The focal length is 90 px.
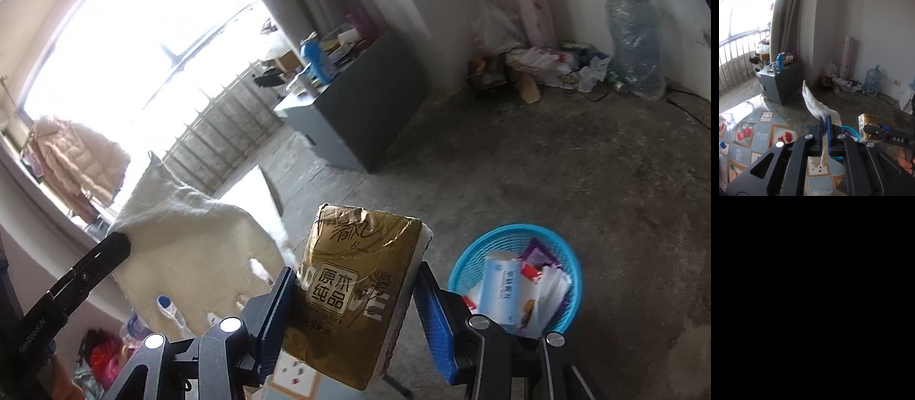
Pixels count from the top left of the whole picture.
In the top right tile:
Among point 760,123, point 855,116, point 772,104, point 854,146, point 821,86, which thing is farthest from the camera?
point 821,86

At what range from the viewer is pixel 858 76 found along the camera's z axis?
147.8cm

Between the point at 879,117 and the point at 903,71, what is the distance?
85.2 cm

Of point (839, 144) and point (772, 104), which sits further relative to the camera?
point (772, 104)

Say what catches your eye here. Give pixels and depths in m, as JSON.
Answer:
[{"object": "fruit-print tablecloth", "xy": [749, 120], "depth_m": 0.350}]

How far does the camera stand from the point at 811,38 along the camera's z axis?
1.062 metres

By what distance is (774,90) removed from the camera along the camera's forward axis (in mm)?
959

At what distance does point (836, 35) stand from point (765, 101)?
5.004 ft

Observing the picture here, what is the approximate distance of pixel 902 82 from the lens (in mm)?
998

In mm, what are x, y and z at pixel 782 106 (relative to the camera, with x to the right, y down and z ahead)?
(-434, 105, 1110)

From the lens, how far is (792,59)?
1.119m

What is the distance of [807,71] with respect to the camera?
1.375 metres

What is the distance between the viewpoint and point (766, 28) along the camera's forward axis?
1464 mm

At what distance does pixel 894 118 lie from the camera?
3.108 feet

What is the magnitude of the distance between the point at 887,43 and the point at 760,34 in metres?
2.465

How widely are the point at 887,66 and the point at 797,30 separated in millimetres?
1481

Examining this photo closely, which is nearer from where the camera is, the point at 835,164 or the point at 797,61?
the point at 835,164

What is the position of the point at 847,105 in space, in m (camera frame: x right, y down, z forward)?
(0.394, 0.099, 1.168)
